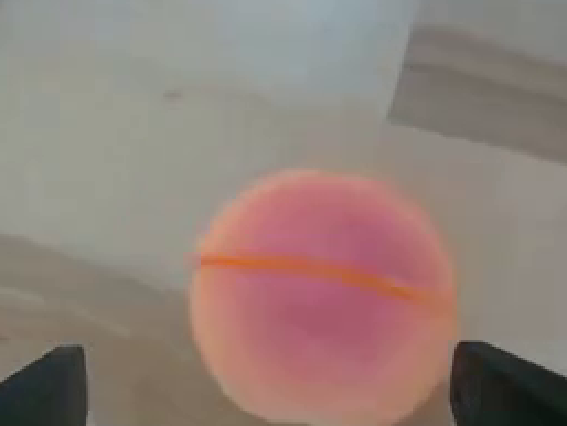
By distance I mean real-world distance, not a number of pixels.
From the point at (294, 296) to the point at (281, 318) it is 5 millimetres.
The picture puts the point at (281, 318) at a depth of 129 millimetres.
The point at (29, 321) appears at a camera distance of 177 millimetres.
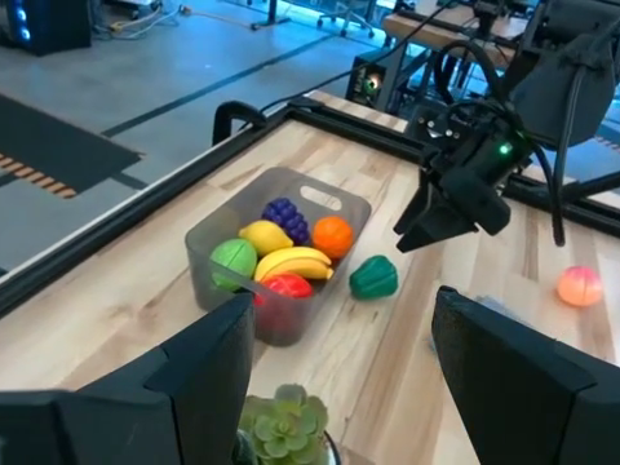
From the point at (454, 199) to the point at (105, 47) it is 3803 millimetres.
The picture puts the point at (195, 213) at a depth of 555 millimetres.
The point at (454, 199) appears at a camera distance of 354 millimetres.
